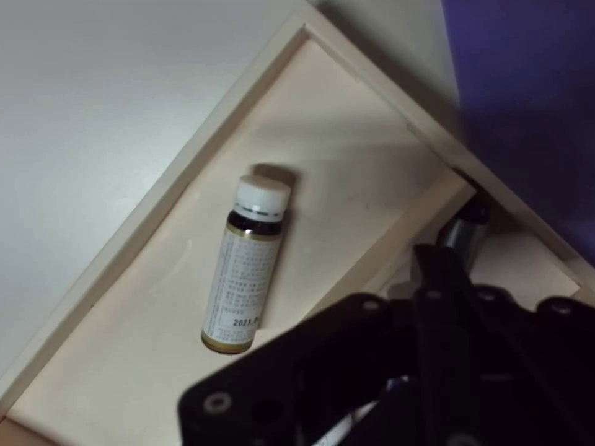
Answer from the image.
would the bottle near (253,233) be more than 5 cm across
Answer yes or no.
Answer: No
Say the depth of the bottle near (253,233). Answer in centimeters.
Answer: From the viewpoint of this photo, the bottle near (253,233) is 18 cm away.
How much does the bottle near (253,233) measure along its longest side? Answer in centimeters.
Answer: In the real world, the longest dimension of the bottle near (253,233) is about 8 cm.
